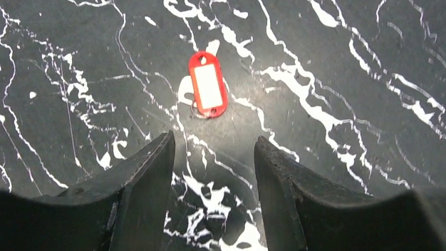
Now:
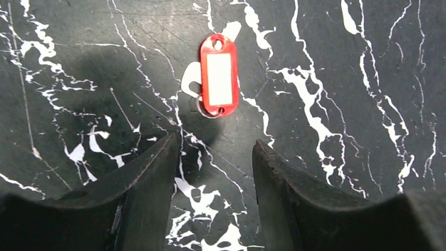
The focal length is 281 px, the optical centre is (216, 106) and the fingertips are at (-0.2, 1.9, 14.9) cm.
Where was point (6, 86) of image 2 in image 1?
[59, 116]
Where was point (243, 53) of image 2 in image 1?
[227, 63]
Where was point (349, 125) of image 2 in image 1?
[358, 111]
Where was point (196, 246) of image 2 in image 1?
[215, 246]
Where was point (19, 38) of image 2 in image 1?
[66, 83]
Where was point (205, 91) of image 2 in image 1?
[197, 97]
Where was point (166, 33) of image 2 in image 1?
[162, 60]
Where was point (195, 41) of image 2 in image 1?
[185, 61]
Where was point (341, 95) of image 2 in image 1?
[338, 83]
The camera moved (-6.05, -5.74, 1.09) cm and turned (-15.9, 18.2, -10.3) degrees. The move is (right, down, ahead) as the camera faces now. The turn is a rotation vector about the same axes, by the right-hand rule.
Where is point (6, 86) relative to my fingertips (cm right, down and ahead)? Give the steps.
In image 1: (59, 116)
Lens distortion: small
Corrected for the turn = (59, 116) rotated by (15.9, -18.2, 10.3) degrees = (-94, -22)
Shift in y = -22 − 86 = -108 px
Pixels from centre = -22 − 106 = -128 px
Depth = (focal length × move down − pixels from centre × move ahead) ÷ shift = (281 × (-5.74) − (-128) × 1.09) ÷ (-108) = (-1612.94 − (-139.52)) ÷ (-108) = -1473.42 ÷ (-108) = 13.6 cm
Right of the camera = (x − centre x) × depth ÷ focal length = (6 − 216) × 13.6 ÷ 281 = -10.2 cm
Down from the camera = (y − centre y) × depth ÷ focal length = (86 − 106) × 13.6 ÷ 281 = -1.0 cm
Offset = (right, down, depth) − fingertips = (-10.2, -1.0, 13.6) − (-0.2, 1.9, 14.9) = (-10.0, -2.9, -1.3) cm
Between the fingers? no
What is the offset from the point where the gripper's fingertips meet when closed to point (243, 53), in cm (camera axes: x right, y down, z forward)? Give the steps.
In image 1: (227, 63)
Lens distortion: small
Corrected for the turn = (227, 63) rotated by (15.9, -18.2, 10.3) degrees = (149, -32)
Shift in x = 149 − 243 = -94 px
Pixels from centre = 149 − 216 = -67 px
Depth = (focal length × move right − pixels from centre × move ahead) ÷ shift = (281 × (-6.05) − (-67) × 1.09) ÷ (-94) = (-1700.05 − (-73.03)) ÷ (-94) = -1627.02 ÷ (-94) = 17.3 cm
Right of the camera = (x − centre x) × depth ÷ focal length = (243 − 216) × 17.3 ÷ 281 = 1.7 cm
Down from the camera = (y − centre y) × depth ÷ focal length = (53 − 106) × 17.3 ÷ 281 = -3.3 cm
Offset = (right, down, depth) − fingertips = (1.7, -3.3, 17.3) − (-0.2, 1.9, 14.9) = (1.9, -5.2, 2.4) cm
Between the fingers? no
